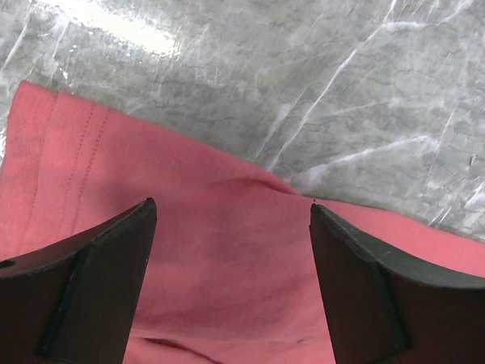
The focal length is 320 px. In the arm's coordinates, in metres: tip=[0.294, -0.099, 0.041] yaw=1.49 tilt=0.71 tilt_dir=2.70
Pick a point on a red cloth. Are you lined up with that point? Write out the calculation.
Red cloth: pixel (230, 297)
Where the gripper would land, going straight down: (220, 194)
Offset right in the picture ≈ 0.006 m
Offset up in the picture ≈ -0.067 m
Picture right, in the arm's axes = (cos(yaw), sin(yaw)) = (cos(1.49), sin(1.49)) = (0.081, 0.997)
Picture up, in the arm's axes = (-sin(yaw), cos(yaw)) = (-0.997, 0.081)
Move = offset right × picture right + offset up × picture up = 0.006 × (0.081, 0.997) + (-0.067) × (-0.997, 0.081) = (0.067, 0.001) m
New position = tip + move = (0.294, -0.099) + (0.067, 0.001) = (0.361, -0.098) m
Length of the move = √(0.067² + 0.001²) = 0.067 m
Lined up (within 0.02 m)? 0.067 ≥ 0.02, so no
